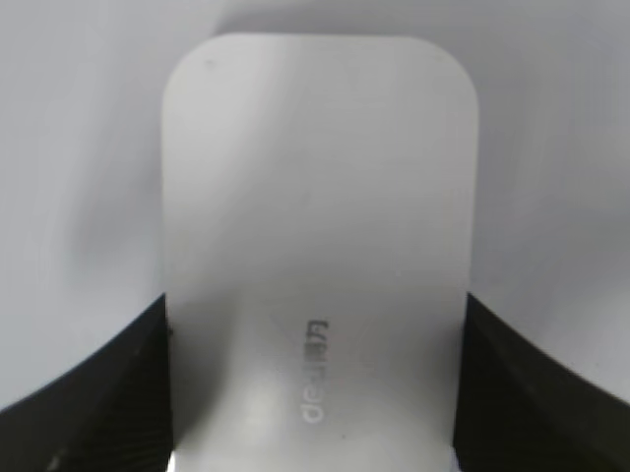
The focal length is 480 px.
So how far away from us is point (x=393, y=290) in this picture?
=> 102 mm
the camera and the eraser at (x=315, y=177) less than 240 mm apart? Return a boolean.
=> true
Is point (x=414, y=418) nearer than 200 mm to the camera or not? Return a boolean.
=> true
